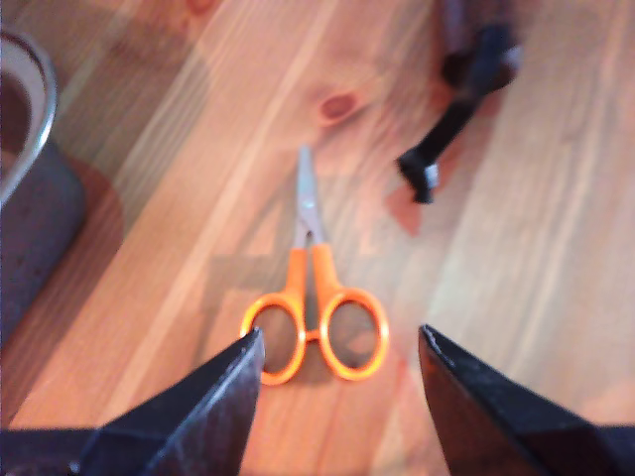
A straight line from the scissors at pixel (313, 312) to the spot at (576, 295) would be 9.8 cm long.
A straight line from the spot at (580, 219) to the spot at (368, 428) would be 11.4 cm long.
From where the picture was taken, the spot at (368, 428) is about 15.8 cm away.
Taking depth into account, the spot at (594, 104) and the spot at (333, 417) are 16.8 cm apart.
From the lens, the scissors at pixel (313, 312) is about 17.2 cm away.
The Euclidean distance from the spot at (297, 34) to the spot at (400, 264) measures 12.3 cm.
